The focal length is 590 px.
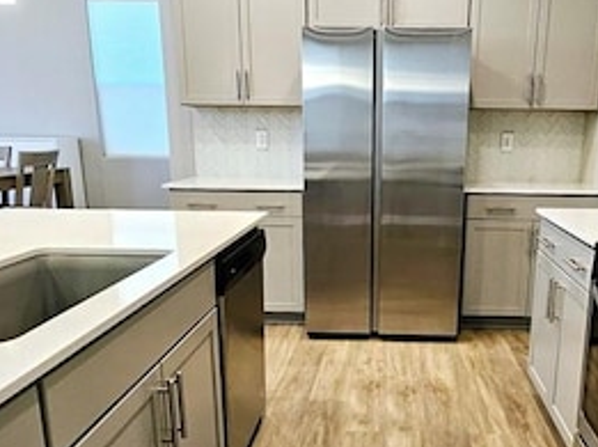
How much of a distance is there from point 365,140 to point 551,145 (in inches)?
54.9

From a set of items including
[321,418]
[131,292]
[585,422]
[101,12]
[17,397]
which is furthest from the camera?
[101,12]

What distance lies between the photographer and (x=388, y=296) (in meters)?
3.55

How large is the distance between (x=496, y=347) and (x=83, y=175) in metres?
5.38

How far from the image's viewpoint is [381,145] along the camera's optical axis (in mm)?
3432

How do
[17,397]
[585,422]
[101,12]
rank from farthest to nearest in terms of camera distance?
1. [101,12]
2. [585,422]
3. [17,397]

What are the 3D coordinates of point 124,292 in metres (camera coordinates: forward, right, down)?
(1.33, -0.36, 0.16)

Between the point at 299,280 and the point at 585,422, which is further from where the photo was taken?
the point at 299,280

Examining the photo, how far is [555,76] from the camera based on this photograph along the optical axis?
3564mm

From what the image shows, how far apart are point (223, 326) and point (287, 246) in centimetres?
187

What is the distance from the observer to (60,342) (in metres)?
1.02

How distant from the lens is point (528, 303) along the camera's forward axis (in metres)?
3.52

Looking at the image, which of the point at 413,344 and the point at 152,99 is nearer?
the point at 413,344

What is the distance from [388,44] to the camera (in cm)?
338

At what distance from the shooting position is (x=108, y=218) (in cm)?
230

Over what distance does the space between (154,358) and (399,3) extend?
296 centimetres

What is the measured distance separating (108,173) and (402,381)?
5.15m

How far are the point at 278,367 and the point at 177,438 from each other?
1.75 meters

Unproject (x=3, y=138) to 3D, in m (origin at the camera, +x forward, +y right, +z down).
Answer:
(7.23, -3.21, -0.88)

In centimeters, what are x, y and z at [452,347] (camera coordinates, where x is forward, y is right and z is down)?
(344, 96, 77)

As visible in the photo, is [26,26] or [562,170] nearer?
[562,170]

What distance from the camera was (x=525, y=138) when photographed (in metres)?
3.89

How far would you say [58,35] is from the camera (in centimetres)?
704
